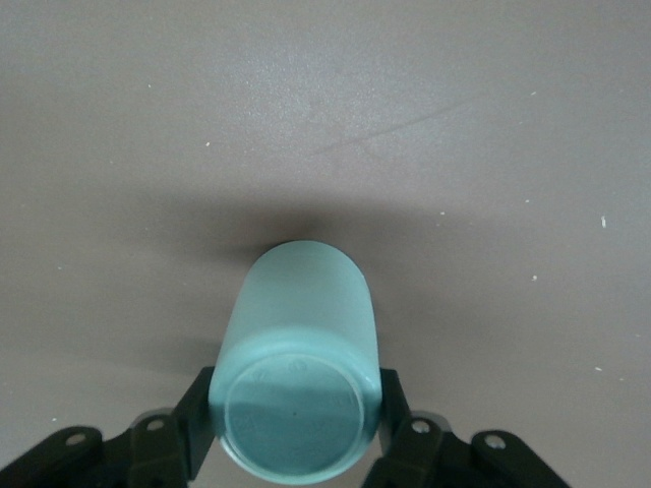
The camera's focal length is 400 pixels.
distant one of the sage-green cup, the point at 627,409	the point at 627,409
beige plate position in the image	no beige plate visible
